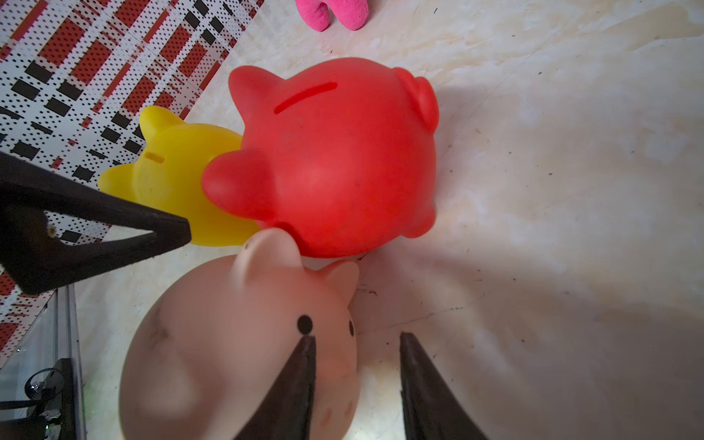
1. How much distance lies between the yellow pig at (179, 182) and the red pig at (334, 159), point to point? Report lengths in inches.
5.6 inches
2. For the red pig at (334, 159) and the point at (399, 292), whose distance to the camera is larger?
the point at (399, 292)
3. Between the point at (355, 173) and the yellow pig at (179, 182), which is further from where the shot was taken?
the yellow pig at (179, 182)
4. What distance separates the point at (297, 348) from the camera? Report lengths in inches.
3.5 inches
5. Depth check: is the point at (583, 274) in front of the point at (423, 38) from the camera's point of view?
yes
